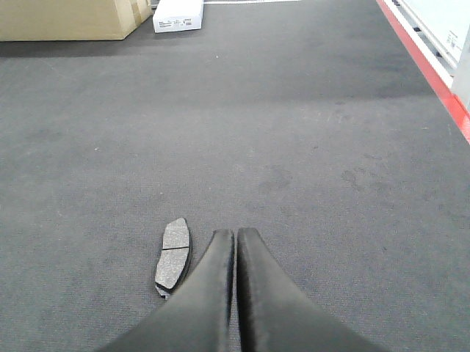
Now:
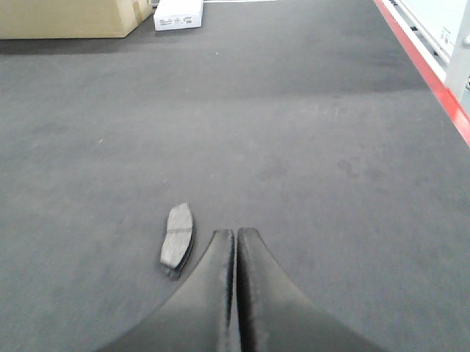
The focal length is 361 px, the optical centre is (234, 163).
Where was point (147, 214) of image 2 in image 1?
[142, 229]
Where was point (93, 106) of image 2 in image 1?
[89, 112]
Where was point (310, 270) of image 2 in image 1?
[313, 293]
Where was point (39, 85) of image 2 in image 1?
[34, 89]
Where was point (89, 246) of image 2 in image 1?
[81, 264]
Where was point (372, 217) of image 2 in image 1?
[379, 234]
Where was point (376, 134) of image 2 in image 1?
[381, 143]
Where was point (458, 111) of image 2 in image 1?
[466, 118]
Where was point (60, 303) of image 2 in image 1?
[49, 327]
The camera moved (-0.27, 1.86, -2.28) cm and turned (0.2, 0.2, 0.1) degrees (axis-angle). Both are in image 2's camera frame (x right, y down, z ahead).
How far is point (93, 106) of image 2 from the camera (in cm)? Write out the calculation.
Same point in image 1: (89, 112)
Lens distortion: small
Corrected for the turn = (89, 112) rotated by (-0.2, -0.2, -0.1) degrees = (88, 113)
Parallax in y = 113 - 106 = 7 px, too small to triangulate
Depth by eye ≈ 76.0 cm
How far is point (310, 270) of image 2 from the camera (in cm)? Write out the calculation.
Same point in image 1: (313, 293)
Lens distortion: small
Corrected for the turn = (313, 293) rotated by (-0.2, -0.2, -0.1) degrees = (312, 294)
Parallax in y = 294 - 270 = 24 px
Pixels from centre = 294 - 163 = 131 px
Depth = (focal length × move down - pixels from centre × move ahead) / parallax = (361 × 1.86 - 131 × (-2.28)) / 24 = (671.46 - (-298.68)) / 24 = 970.14 / 24 = 40.4 cm
